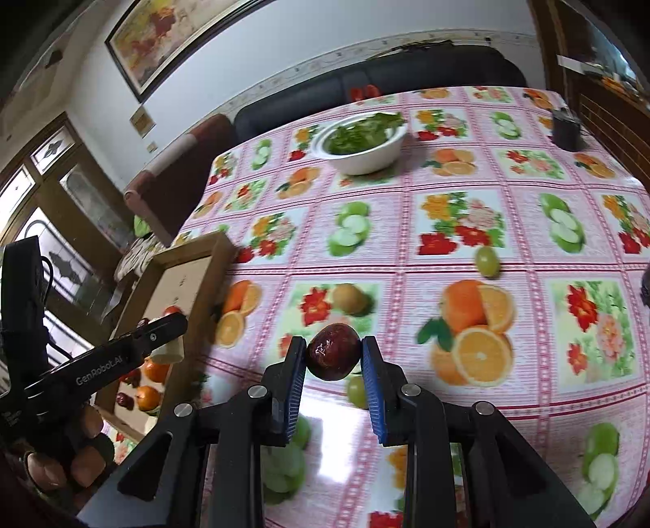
Does the dark red date stay within the width that fits between gripper fingers opened to 16 mm? Return a boolean.
False
Against the dark red date, is the yellow-brown round fruit at pixel x=349, y=299 farther from or nearer to the camera? Reply farther or closer.
farther
